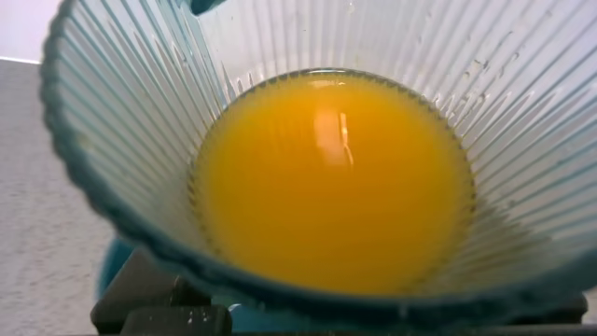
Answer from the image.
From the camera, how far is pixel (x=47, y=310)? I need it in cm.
27.7
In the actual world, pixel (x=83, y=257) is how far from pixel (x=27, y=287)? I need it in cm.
5.5
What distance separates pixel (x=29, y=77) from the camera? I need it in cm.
46.8
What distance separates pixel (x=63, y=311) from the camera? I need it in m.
0.275
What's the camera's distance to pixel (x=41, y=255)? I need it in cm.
30.7
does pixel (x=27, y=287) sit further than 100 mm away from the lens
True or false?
True
